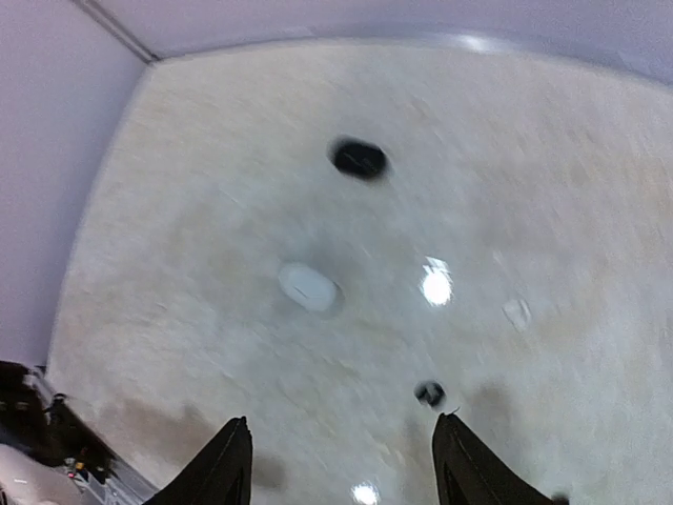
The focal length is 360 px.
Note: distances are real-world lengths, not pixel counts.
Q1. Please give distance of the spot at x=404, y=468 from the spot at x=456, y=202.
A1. About 28 centimetres.

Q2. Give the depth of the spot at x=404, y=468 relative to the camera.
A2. Estimated at 31 centimetres.

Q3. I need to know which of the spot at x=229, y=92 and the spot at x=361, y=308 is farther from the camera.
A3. The spot at x=229, y=92 sits farther back.

